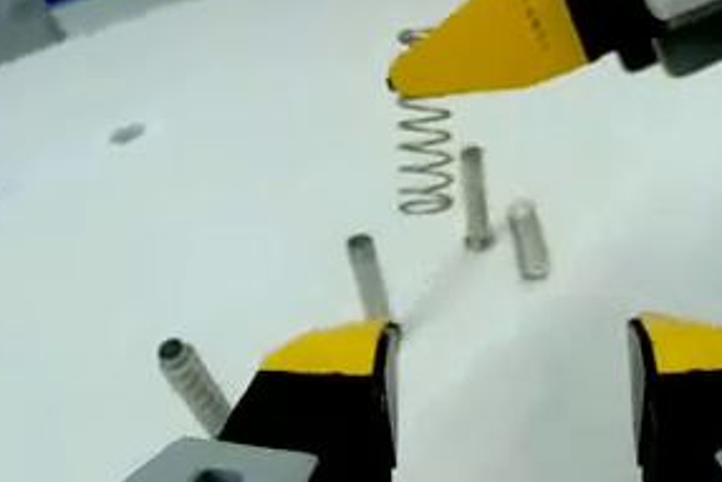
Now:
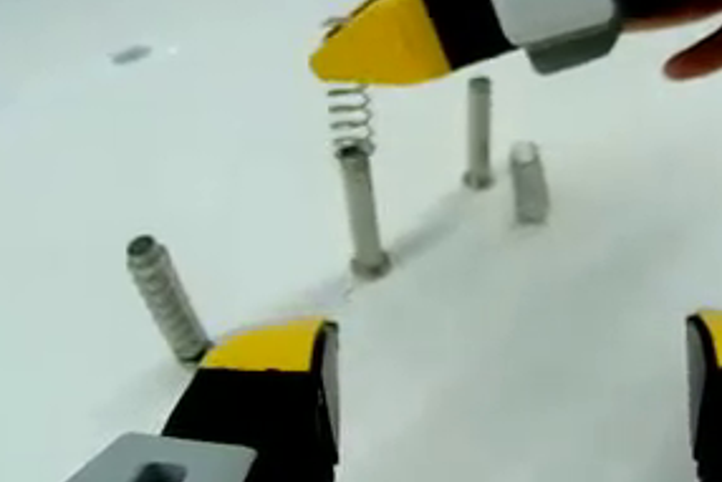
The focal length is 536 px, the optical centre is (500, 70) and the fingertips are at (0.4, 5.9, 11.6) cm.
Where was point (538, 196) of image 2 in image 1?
[538, 252]
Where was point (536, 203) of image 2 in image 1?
[537, 259]
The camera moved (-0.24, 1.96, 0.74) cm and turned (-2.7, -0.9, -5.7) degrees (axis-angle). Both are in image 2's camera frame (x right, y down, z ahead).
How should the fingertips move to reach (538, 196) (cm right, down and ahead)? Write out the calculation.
In image 1: (538, 252)
Lens distortion: too large to triangulate
Estimated depth ≈ 25.3 cm
Right of the camera ≈ 1.8 cm
Down from the camera ≈ 6.1 cm
From the fingertips = (right, down, depth) - fingertips = (1.8, 6.1, 25.3) - (0.4, 5.9, 11.6) = (1.4, 0.2, 13.7) cm
Would the fingertips close on that exact spot? no
